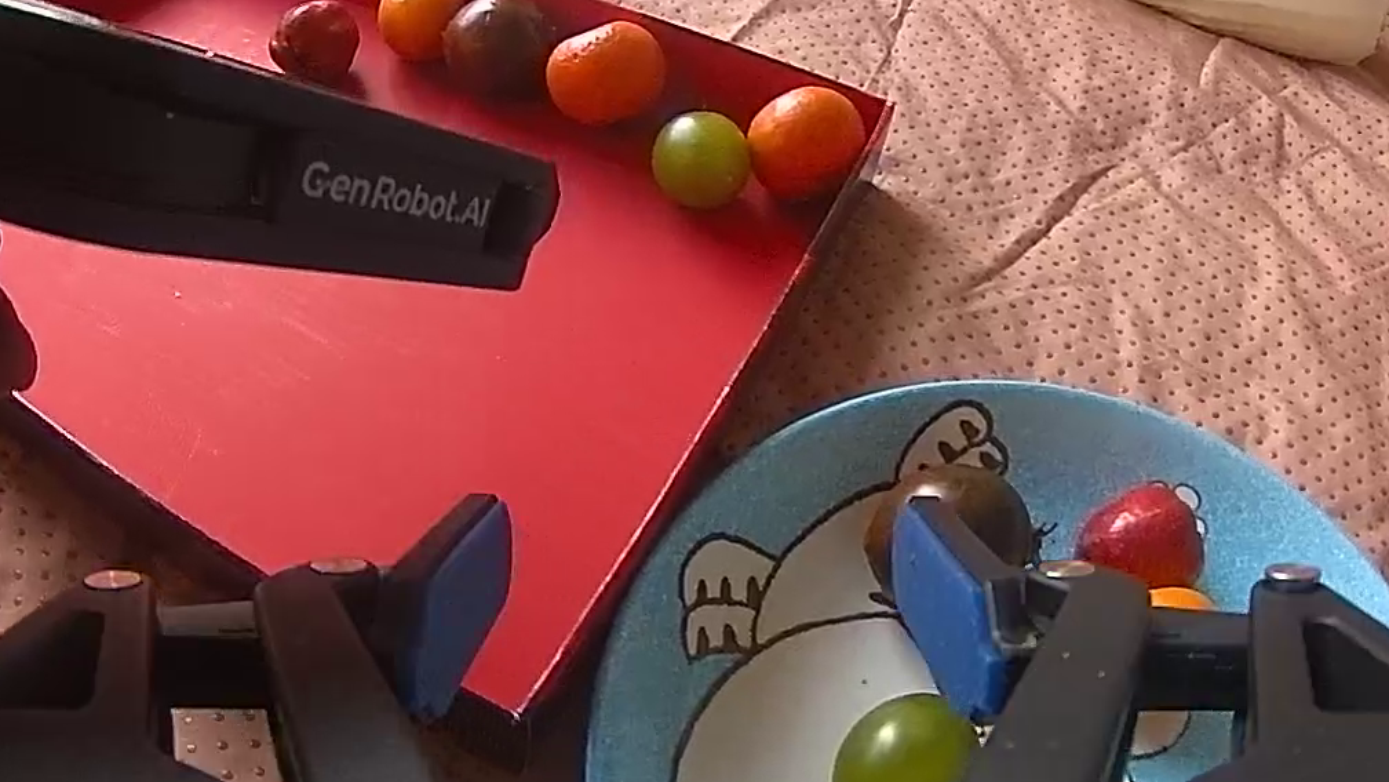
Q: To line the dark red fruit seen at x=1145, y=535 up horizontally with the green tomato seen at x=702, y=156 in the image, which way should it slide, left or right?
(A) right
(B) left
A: B
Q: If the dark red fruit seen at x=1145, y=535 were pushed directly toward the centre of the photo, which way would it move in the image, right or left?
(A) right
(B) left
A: B
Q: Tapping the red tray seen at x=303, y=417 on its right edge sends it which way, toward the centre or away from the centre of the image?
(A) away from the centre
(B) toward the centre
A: A
